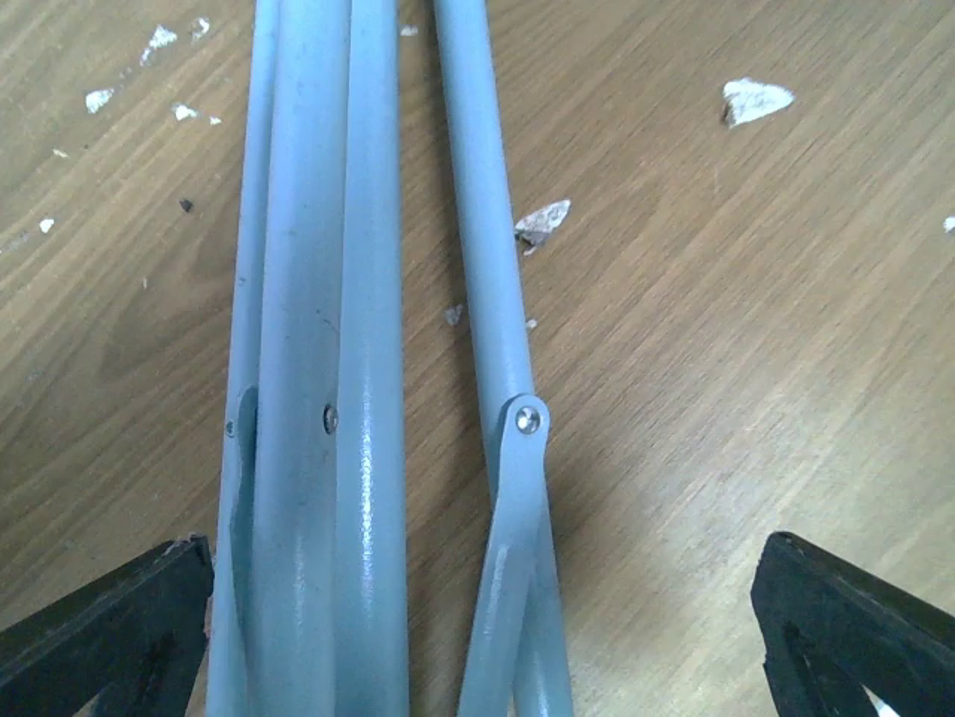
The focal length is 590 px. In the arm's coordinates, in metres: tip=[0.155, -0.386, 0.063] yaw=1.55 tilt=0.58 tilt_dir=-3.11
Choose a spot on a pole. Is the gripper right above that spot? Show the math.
Pole: pixel (369, 531)
Where the gripper would land: (484, 546)
Error right in the picture ≈ -0.022 m
Error up in the picture ≈ 0.005 m
Picture right, in the arm's axes = (cos(yaw), sin(yaw)) = (cos(1.55), sin(1.55)) = (0.021, 1.000)
Picture up, in the arm's axes = (-sin(yaw), cos(yaw)) = (-1.000, 0.021)
Move = error right · picture right + error up · picture up = -0.022 · (0.021, 1.000) + 0.005 · (-1.000, 0.021) = (-0.005, -0.022) m
New position = tip + move = (0.155, -0.386) + (-0.005, -0.022) = (0.150, -0.408) m
Distance to move = √((-0.005)² + (-0.022)²) = 0.023 m
Lined up (within 0.02 m)? 0.023 ≥ 0.02, so no
